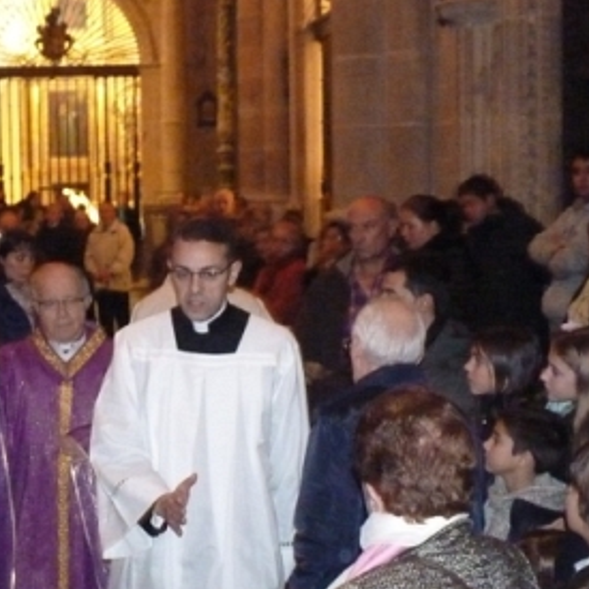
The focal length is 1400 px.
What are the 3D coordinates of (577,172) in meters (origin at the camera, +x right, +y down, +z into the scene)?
(1.27, -0.55, 6.46)

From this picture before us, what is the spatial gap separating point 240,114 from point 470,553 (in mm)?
16148

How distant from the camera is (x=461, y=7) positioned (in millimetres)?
8269

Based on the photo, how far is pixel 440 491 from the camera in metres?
2.49

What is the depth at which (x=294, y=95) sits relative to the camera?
1638 cm

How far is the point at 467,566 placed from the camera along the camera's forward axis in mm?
2452

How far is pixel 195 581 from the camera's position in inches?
155

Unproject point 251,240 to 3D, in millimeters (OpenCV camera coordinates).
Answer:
(-331, -412, 10809)

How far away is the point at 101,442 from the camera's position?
401 centimetres

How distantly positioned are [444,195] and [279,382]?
5.42 metres

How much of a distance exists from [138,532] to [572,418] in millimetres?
1237

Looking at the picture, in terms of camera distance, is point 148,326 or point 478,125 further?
point 478,125

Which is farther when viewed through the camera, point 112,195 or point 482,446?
point 112,195

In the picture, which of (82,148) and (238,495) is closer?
(238,495)

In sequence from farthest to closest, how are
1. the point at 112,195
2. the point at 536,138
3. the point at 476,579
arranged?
1. the point at 112,195
2. the point at 536,138
3. the point at 476,579

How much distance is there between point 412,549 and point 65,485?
8.03 feet

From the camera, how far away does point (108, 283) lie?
45.5 feet

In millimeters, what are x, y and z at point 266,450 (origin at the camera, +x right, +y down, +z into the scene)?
(-80, 443, 3990)

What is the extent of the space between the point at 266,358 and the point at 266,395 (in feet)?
0.34

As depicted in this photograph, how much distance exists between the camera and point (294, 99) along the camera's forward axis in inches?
646

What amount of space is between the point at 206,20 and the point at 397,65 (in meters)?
17.0

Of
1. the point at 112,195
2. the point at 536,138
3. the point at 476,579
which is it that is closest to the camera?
the point at 476,579

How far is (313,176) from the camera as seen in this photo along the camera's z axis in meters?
15.7
